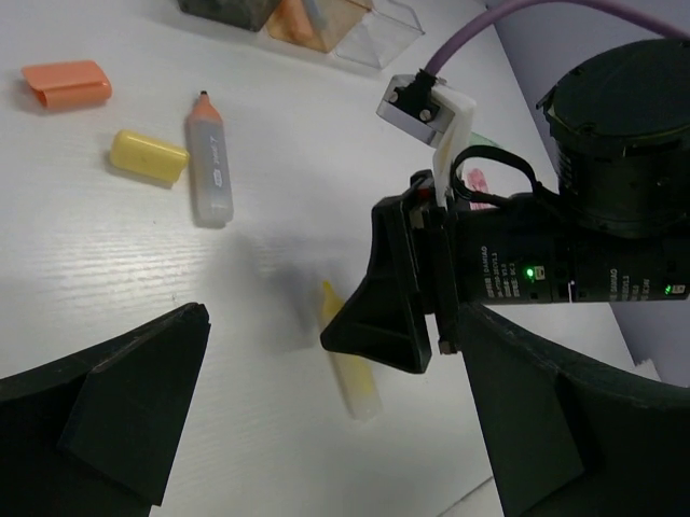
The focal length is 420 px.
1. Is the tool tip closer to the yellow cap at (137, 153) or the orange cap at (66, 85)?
The yellow cap — that one's closer.
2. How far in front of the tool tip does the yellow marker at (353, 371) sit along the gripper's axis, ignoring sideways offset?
Still 5.0 cm.
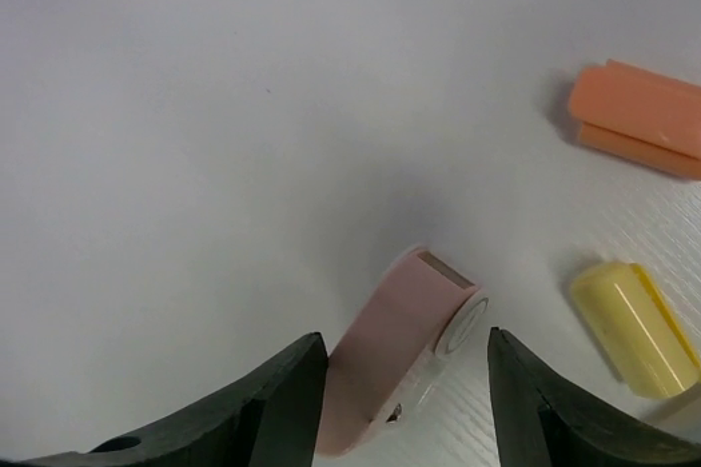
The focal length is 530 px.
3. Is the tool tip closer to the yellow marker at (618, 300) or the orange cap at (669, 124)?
The yellow marker — that one's closer.
